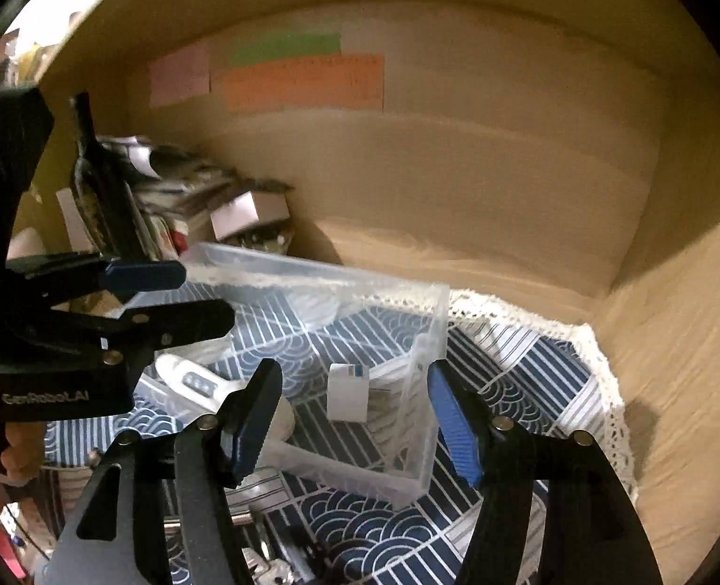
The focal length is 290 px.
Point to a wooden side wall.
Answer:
[667,359]

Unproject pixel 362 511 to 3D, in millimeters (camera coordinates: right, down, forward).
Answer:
(3, 147, 155)

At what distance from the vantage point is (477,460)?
6.2cm

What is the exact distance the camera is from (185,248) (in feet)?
1.025

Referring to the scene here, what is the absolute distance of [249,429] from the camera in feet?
0.244

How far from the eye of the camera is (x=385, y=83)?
0.236 metres

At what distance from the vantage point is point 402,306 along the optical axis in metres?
0.311

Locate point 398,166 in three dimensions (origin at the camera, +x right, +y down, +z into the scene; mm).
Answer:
(42, -135, 288)

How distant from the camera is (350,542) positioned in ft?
0.449

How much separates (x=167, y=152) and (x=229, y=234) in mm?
141

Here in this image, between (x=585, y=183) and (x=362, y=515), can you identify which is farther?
(x=585, y=183)

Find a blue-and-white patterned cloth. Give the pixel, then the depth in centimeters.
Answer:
(512,359), 26.0 centimeters

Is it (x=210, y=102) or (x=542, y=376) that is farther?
(x=210, y=102)

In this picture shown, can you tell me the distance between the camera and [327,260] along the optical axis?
390mm

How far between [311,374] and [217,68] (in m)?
0.389

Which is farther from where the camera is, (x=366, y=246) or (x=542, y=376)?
(x=366, y=246)

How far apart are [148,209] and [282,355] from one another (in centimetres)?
24.5

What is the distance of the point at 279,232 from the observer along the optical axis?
1.112ft

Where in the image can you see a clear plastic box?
[422, 473]

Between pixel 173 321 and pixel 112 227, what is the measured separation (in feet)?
0.923
